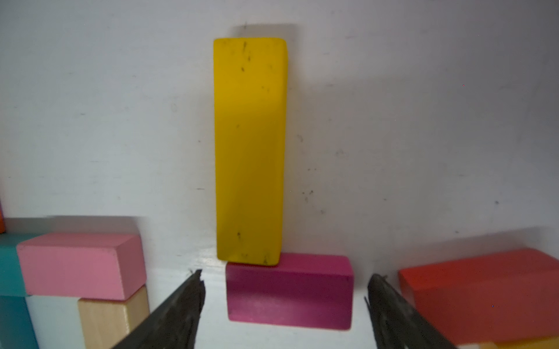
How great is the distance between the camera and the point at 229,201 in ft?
0.30

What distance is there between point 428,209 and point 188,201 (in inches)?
4.84

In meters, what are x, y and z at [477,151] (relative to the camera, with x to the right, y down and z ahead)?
(0.091, -0.010, 0.090)

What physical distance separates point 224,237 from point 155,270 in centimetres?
5.8

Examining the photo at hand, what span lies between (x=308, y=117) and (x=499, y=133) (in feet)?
0.28

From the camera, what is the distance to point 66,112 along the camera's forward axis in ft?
0.35

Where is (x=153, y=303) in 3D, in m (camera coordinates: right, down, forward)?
(-0.077, 0.074, 0.120)

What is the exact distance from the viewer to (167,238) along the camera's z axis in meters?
0.11

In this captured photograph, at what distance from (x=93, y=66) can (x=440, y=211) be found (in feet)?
0.61

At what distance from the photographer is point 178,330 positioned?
0.08m

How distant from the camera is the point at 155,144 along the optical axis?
0.339 ft

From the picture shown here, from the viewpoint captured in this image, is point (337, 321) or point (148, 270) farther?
point (148, 270)

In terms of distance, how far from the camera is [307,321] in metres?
0.10

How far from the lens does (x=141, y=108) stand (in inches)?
3.97

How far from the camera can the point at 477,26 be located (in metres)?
0.08

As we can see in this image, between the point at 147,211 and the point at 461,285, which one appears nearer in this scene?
the point at 461,285

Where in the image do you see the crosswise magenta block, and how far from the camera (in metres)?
[289, 301], 0.095 metres
